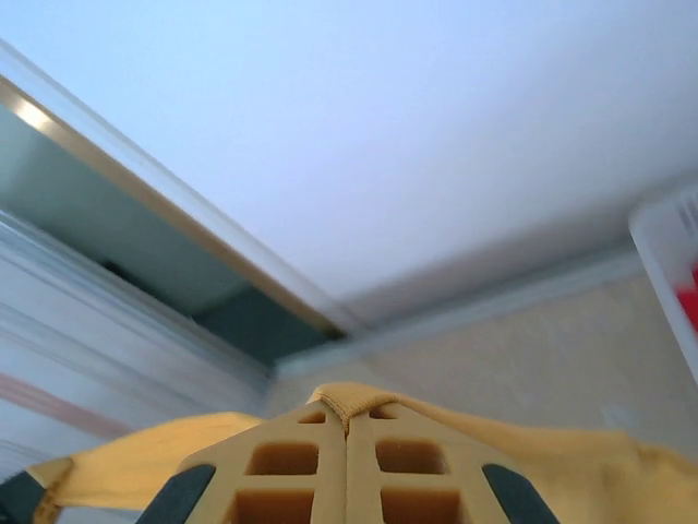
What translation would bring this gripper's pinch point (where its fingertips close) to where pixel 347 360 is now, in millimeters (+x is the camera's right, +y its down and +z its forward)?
(1, 182, 823)

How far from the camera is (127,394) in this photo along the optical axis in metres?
0.859

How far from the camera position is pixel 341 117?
0.599 m

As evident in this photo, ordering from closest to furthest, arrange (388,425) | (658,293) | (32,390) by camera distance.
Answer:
1. (388,425)
2. (658,293)
3. (32,390)

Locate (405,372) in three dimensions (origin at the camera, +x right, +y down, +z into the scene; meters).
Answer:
(0.107, 0.206, 0.780)

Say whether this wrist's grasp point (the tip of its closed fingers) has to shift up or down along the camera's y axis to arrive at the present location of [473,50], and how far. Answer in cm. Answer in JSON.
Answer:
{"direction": "up", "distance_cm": 27.9}

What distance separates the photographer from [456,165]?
0.622 metres

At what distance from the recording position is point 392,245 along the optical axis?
0.774 metres

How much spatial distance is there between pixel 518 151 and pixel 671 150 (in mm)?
186

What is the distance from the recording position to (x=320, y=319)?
3.309 ft

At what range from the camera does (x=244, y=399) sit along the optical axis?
1.054 meters

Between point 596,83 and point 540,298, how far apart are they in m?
0.321

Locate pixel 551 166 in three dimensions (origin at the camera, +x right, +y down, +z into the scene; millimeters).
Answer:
(286, -130, 597)

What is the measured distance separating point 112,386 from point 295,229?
48.0cm

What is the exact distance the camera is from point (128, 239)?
9.557 feet

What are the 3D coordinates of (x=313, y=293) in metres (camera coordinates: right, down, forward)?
(-0.072, 0.073, 0.937)

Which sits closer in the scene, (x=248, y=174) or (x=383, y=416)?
(x=383, y=416)

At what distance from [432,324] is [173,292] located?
2927 mm

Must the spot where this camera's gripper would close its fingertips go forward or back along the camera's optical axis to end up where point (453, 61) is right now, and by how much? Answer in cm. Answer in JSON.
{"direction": "forward", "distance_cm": 42.2}

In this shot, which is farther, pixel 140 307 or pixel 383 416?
pixel 140 307

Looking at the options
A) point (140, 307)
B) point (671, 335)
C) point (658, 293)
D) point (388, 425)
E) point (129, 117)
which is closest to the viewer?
point (388, 425)

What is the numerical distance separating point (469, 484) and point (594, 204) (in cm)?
68.1

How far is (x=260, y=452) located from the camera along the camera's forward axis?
0.070m

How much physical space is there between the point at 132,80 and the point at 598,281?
0.735m

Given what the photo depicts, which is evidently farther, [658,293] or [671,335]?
[671,335]

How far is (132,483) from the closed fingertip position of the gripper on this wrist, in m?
0.460

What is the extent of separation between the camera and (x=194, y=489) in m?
0.058
